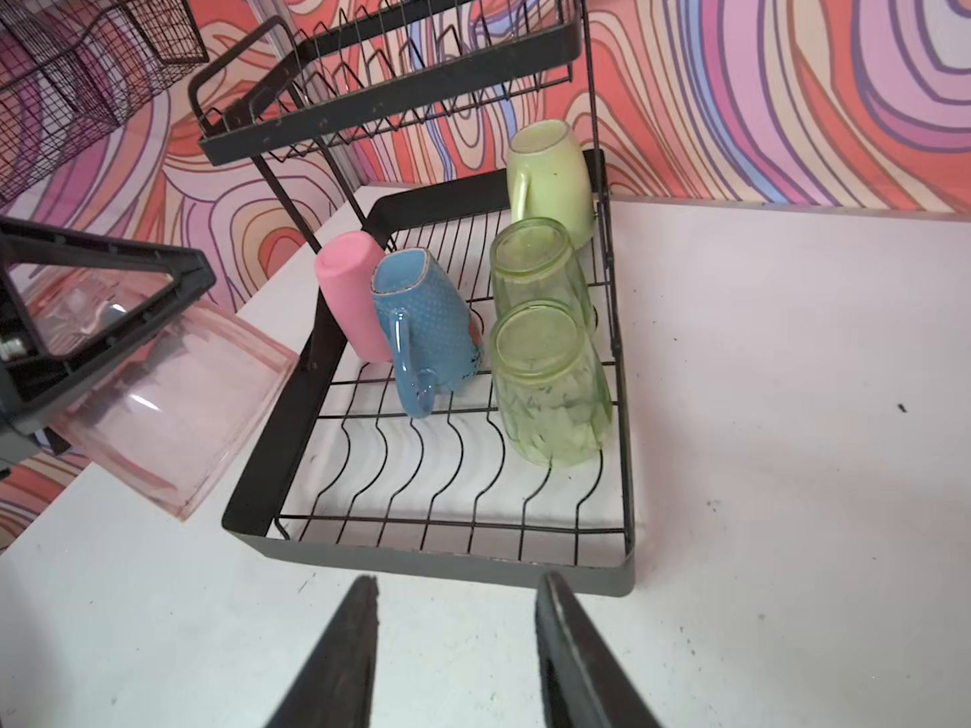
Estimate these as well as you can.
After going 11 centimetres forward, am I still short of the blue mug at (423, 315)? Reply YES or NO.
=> YES
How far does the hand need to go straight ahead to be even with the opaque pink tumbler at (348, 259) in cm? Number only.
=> 31.9
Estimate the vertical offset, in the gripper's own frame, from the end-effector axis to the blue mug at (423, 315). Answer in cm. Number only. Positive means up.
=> -4.9
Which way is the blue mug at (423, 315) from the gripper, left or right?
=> left
